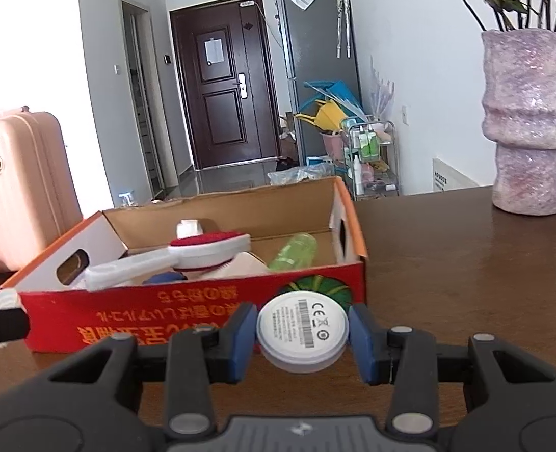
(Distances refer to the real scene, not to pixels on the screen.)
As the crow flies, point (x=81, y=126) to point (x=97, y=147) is 0.21 m.
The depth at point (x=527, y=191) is 0.41 m.
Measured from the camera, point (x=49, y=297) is 0.27 m away.
